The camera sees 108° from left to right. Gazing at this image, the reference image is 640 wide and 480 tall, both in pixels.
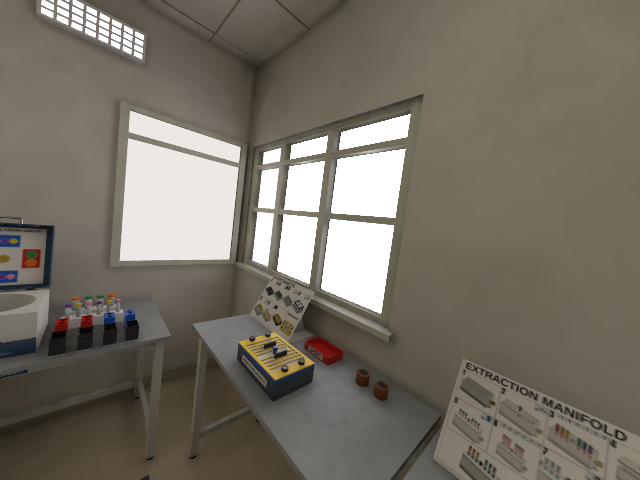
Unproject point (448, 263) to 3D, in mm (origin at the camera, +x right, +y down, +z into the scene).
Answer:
(493, 90, 902)

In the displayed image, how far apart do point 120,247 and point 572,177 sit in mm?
2297

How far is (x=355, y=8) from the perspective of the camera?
4.270ft

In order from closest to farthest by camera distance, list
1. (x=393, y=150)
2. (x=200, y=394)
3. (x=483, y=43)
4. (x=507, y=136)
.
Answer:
1. (x=507, y=136)
2. (x=483, y=43)
3. (x=393, y=150)
4. (x=200, y=394)

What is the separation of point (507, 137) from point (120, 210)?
212.6cm

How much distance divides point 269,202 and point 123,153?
101.0cm

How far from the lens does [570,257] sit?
67.2 cm

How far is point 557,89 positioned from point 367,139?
753mm

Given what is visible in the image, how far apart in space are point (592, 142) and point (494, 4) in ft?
1.992

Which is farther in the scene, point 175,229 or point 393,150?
point 175,229

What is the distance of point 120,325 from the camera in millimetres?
1320

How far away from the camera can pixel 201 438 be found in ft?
4.906

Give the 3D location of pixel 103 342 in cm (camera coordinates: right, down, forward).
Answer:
(-102.9, 48.7, 111.8)

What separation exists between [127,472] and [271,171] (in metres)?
2.072

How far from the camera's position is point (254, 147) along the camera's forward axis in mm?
2103

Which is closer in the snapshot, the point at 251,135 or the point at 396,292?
the point at 396,292

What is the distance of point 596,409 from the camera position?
0.625m

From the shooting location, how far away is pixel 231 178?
207.5 cm

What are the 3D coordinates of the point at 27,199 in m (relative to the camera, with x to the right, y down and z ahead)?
(-1.647, -0.228, 1.324)

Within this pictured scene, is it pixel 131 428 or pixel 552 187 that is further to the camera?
pixel 131 428

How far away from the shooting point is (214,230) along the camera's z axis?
6.680 ft

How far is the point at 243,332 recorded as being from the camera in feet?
4.251

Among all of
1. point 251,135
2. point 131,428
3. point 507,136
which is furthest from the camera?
point 251,135
